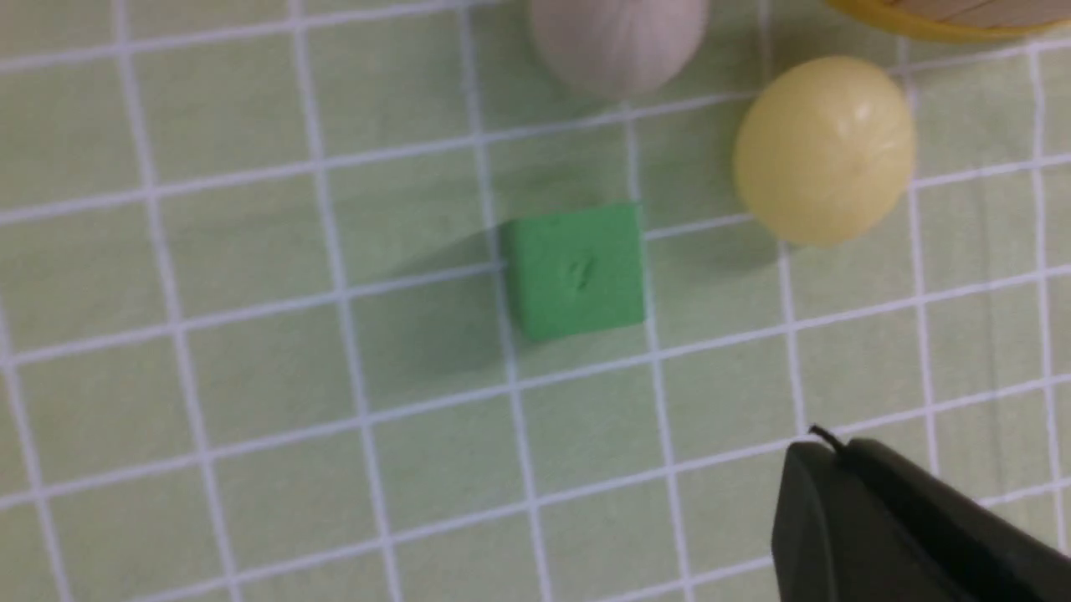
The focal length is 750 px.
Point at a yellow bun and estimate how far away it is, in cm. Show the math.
Position in the image: (823, 150)
Opposite edges: (758, 219), (894, 83)
Apparent span = √((894 - 758)² + (219 - 83)²) = 192 px
Physical span ≈ 5.5 cm
Distance from the camera = focal length × physical span / apparent span = 750 × 5.5 / 192 = 21.5 cm
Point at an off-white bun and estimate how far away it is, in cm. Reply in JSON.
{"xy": [619, 42], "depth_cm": 21.2}
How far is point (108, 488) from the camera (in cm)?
23.2
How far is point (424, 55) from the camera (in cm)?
23.3
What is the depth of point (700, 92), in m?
0.25
